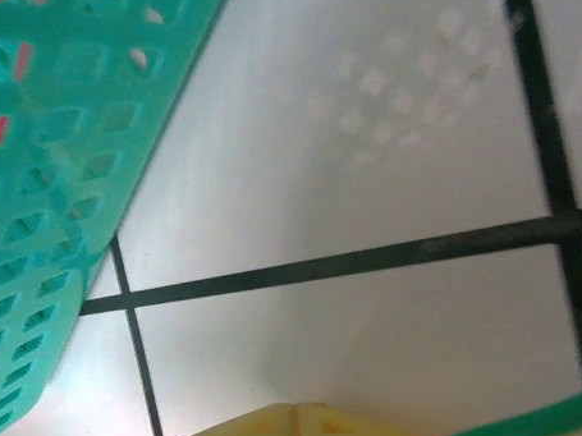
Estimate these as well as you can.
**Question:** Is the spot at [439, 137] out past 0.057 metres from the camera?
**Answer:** Yes

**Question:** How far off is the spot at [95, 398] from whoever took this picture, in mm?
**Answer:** 139 millimetres

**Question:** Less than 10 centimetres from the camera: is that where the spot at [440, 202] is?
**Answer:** Yes

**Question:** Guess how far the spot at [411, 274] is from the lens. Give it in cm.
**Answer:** 8.4 centimetres

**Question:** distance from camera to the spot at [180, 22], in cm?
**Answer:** 8.8 centimetres

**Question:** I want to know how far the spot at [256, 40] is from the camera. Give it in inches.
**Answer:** 3.8 inches

